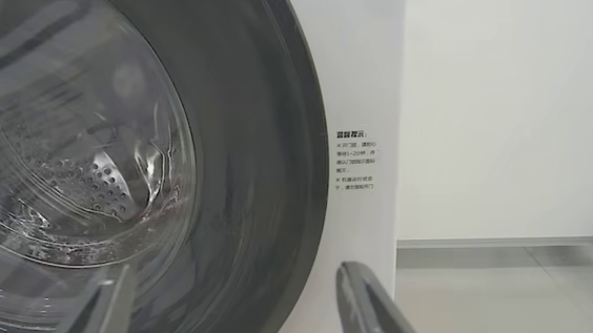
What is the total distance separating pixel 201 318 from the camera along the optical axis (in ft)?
1.35

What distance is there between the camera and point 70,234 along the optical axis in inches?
18.05

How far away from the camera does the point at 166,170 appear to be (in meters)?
0.42

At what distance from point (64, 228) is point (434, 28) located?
74.5 centimetres

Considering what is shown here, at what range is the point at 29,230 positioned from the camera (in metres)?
0.46

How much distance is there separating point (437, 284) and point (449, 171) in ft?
0.83

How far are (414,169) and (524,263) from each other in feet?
1.29

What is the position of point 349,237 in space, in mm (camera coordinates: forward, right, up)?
(426, 43, -58)

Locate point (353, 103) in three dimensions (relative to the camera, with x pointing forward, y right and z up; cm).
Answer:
(39.8, 4.1, 4.4)

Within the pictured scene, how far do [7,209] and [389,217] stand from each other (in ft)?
1.11

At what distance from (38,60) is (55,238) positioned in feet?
0.52

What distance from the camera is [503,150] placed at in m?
1.05

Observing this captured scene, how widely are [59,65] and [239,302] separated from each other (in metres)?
0.23

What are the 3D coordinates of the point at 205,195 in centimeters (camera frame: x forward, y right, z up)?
(40.3, -7.1, -2.2)

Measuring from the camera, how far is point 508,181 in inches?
41.94

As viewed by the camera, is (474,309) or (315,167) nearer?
(315,167)

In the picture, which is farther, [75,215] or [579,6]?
[579,6]

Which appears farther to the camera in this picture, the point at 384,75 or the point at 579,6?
the point at 579,6

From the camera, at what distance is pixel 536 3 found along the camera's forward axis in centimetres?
97.7

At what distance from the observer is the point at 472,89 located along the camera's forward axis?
101.2 cm

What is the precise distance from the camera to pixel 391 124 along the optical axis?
40.5cm
